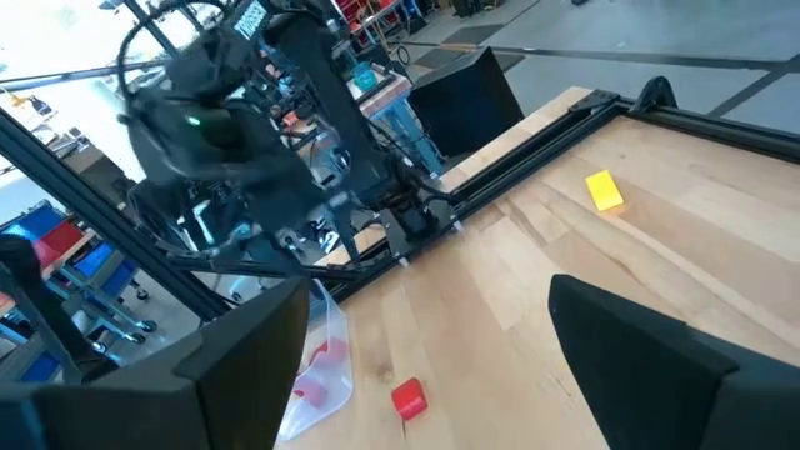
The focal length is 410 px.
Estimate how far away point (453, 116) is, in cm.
261.6
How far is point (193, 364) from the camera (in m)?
0.060
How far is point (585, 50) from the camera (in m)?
3.062
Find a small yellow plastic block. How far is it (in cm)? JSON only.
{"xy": [604, 191], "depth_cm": 50.5}
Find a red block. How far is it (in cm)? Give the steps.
Position in the image: (409, 400)
Edges: (396, 408), (421, 391)
Size in the image = √((421 − 396)² + (408 − 391)²) = 30 px
Real size ≈ 3.3 cm
Distance = focal length × real size ÷ size in the image = 410 × 3.3 ÷ 30 = 45.1 cm
